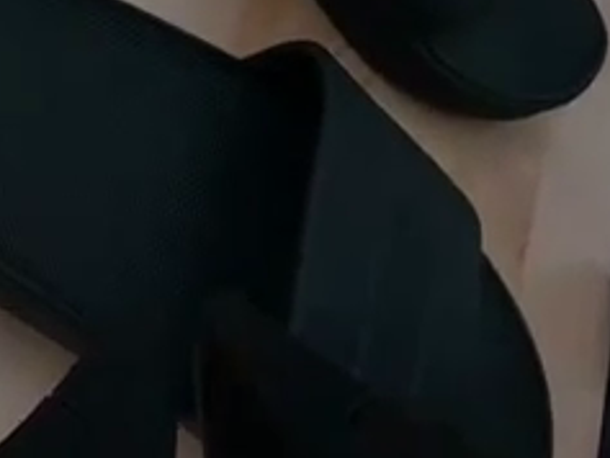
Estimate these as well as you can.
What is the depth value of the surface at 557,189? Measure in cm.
38.8 cm
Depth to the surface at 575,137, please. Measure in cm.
40.5 cm
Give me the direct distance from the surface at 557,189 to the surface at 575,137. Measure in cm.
3.2 cm
